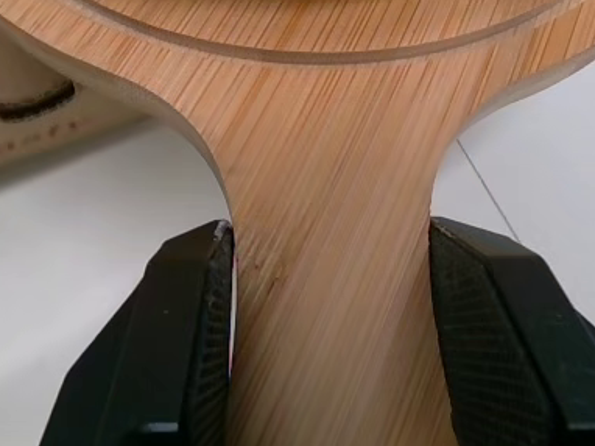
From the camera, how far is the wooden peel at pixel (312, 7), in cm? 11.2
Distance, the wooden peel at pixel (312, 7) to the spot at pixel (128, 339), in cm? 7.2
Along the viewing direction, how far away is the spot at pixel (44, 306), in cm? 17.3
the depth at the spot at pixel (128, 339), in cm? 6.7
